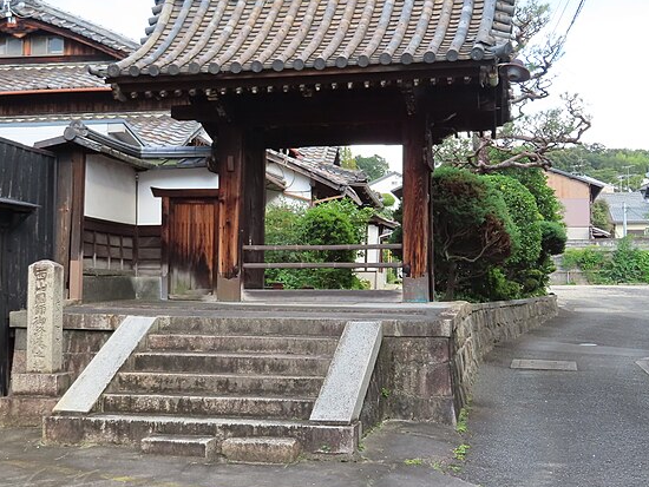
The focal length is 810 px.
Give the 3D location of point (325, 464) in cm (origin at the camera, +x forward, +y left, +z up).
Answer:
(713, 0, -192)

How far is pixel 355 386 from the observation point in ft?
25.9

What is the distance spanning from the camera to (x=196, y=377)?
8.51 meters

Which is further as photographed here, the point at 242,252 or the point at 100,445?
the point at 242,252

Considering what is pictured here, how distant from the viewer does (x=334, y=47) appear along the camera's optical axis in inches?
439

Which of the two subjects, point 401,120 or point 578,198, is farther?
point 578,198

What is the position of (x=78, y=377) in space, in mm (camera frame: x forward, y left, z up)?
(8771, 2679, -1463)

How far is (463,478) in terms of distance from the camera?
7.16 metres

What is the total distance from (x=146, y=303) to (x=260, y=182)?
9.02 ft

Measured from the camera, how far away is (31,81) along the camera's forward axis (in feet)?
66.7

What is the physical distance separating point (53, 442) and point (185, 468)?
170cm

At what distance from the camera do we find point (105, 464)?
23.6 ft

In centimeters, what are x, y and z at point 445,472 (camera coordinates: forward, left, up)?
(721, -106, -201)

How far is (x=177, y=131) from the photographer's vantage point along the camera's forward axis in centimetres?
1826

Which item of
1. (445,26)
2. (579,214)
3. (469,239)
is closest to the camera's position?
(445,26)

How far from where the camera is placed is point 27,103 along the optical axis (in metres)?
20.3

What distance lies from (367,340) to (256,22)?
6219 millimetres

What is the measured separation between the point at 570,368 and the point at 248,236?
20.2 ft

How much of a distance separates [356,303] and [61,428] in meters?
5.30

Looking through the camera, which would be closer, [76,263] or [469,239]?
[76,263]

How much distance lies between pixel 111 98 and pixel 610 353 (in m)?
13.2

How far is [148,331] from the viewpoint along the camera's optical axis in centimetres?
943

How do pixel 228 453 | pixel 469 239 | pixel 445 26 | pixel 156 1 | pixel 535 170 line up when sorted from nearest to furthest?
pixel 228 453 → pixel 445 26 → pixel 156 1 → pixel 469 239 → pixel 535 170
